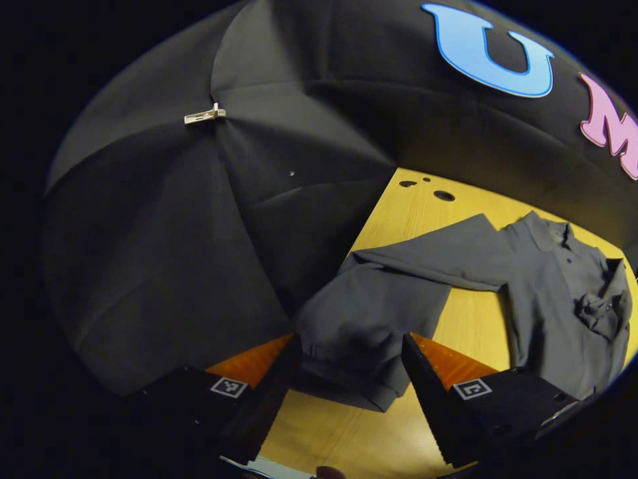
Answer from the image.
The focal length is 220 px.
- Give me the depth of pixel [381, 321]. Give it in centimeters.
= 19.5
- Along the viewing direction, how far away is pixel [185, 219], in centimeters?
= 39.3
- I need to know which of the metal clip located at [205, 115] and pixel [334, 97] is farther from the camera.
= pixel [334, 97]
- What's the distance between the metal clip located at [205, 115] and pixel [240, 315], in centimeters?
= 57.0
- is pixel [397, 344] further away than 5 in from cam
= Yes
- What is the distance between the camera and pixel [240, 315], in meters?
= 0.535
